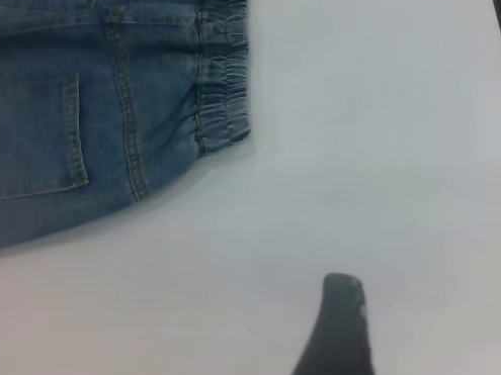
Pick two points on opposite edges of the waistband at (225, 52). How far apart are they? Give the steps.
Actual span ≈ 3.9 cm
Edge pixels: (201, 52), (247, 53)
Span in pixels = √((247 − 201)² + (53 − 52)²) = 46 px
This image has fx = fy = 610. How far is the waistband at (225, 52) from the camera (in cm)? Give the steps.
Distance from the camera = focal length × actual span / span in pixels = 610 × 3.9 / 46 = 51.7 cm
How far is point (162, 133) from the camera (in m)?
0.482
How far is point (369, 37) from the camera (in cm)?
54.1
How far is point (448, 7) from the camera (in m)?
0.560
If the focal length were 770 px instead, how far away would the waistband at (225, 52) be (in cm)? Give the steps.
Distance from the camera = focal length × actual span / span in pixels = 770 × 3.9 / 46 = 65.3 cm
